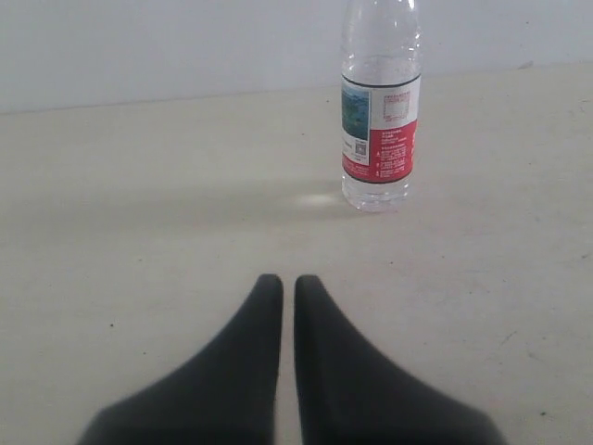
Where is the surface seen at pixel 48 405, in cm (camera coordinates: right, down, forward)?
(-15.8, 13.1, 29.5)

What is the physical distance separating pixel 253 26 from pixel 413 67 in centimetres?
34.7

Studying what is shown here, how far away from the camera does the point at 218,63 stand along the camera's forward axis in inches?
26.26

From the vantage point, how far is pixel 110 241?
424mm

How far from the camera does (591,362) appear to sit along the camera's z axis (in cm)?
29.3

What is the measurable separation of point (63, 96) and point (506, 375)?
0.678m

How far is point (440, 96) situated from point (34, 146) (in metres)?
0.541

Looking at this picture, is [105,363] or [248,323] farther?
[105,363]

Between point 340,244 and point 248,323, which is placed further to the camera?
point 340,244

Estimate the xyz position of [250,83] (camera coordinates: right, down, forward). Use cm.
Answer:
(-6.7, -17.8, 68.8)

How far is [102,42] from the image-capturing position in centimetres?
64.1

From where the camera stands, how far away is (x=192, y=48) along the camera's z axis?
65.2 centimetres

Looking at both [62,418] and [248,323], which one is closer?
[248,323]

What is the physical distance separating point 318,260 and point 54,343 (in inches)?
8.19

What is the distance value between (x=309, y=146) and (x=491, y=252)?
24.6 centimetres

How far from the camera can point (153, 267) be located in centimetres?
39.2

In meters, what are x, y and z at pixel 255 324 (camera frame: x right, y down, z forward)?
(-0.008, 0.023, 0.087)

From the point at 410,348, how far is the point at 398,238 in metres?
0.112

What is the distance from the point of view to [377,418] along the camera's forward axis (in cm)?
5.5

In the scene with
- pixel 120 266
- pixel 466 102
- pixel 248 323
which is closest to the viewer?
pixel 248 323

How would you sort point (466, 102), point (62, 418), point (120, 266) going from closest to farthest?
point (62, 418) → point (120, 266) → point (466, 102)

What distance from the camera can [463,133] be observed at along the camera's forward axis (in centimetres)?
54.4

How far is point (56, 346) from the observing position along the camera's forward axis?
33.2 centimetres
